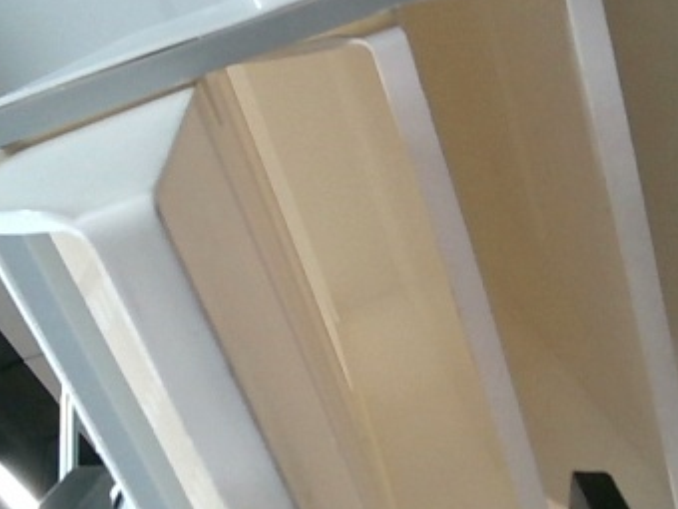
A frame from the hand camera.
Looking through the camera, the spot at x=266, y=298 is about 23.9 centimetres away.
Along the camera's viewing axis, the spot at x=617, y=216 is 28.0 centimetres out.
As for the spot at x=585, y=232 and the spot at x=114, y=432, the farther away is the spot at x=585, y=232.
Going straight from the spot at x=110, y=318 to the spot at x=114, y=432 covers 3.9 centimetres.
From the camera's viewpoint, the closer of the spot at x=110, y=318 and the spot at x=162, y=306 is the spot at x=162, y=306.
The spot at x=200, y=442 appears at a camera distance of 19.4 centimetres.
